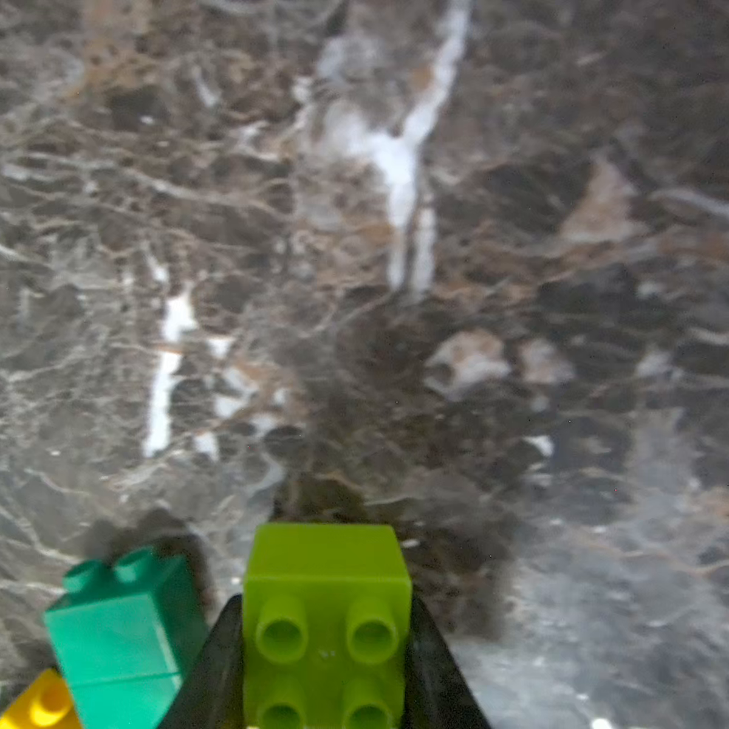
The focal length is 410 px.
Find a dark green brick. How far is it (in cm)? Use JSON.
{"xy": [122, 625], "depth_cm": 9.5}
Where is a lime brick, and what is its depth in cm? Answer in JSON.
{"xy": [327, 605], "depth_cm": 7.7}
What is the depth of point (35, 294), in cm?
10.4
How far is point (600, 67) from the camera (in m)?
0.08
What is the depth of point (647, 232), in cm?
7.8
